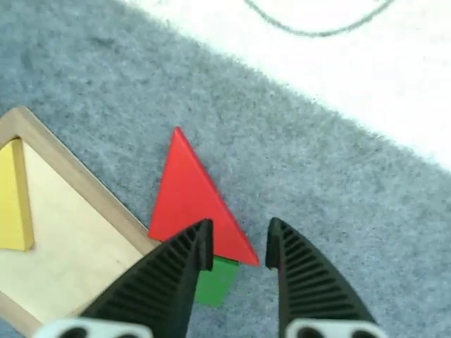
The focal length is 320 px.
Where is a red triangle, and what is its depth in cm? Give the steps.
Pixel: (190, 197)
Endpoints: (150, 237), (219, 194)
Span in pixels = √((219 − 150)² + (237 − 194)²) = 81 px
Physical span ≈ 4.8 cm
Distance = focal length × physical span / span in pixels = 320 × 4.8 / 81 = 19.0 cm
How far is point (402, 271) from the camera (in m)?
0.203
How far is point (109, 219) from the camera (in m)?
0.182
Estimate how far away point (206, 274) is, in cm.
19.4
